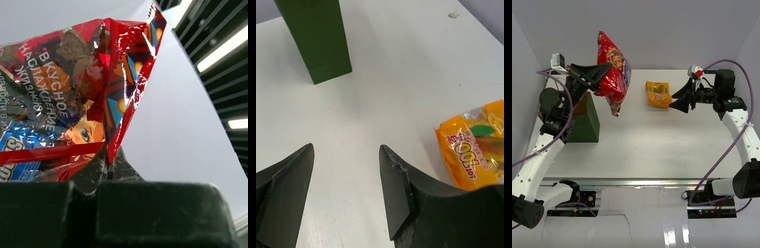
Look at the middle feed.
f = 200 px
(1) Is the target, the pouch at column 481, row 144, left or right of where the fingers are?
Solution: Right.
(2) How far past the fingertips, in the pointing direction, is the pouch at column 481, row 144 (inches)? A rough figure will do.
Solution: 4 inches.
